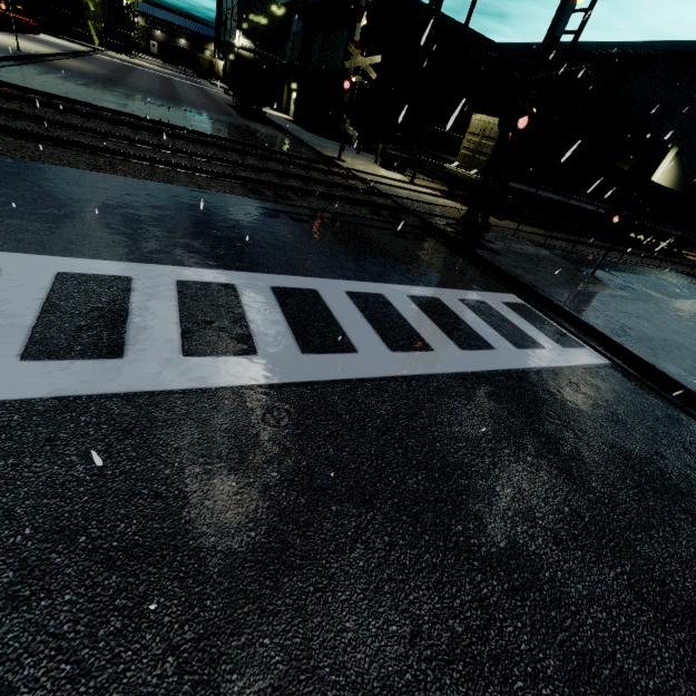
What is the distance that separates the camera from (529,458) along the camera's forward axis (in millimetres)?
4198

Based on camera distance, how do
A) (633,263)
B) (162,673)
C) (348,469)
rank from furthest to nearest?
(633,263), (348,469), (162,673)

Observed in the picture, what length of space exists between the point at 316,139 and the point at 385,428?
28608 mm

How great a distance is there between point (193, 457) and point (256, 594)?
1.20m

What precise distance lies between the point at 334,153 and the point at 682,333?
20.4 meters

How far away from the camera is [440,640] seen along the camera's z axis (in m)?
2.42

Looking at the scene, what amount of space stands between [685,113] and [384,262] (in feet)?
142

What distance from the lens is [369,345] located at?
527 cm

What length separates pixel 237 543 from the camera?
8.42 feet

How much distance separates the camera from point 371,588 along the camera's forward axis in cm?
257

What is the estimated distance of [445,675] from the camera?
7.46 ft

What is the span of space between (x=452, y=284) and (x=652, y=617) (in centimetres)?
679

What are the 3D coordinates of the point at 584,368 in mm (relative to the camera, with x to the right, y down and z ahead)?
(4450, 374, 6728)

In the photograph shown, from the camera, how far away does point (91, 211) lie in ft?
21.2

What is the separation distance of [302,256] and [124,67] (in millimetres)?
46907

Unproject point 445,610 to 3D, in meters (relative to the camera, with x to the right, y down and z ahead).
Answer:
(0.71, 1.90, 2.59)

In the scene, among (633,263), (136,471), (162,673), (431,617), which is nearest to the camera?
(162,673)

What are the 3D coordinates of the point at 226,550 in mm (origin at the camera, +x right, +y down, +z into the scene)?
(-853, 1423, 2510)

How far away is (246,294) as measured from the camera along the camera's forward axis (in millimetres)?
5513

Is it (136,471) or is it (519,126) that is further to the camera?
(519,126)

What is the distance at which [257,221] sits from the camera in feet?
28.0

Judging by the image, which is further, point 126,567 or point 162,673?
point 126,567

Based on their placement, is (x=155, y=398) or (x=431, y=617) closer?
(x=431, y=617)
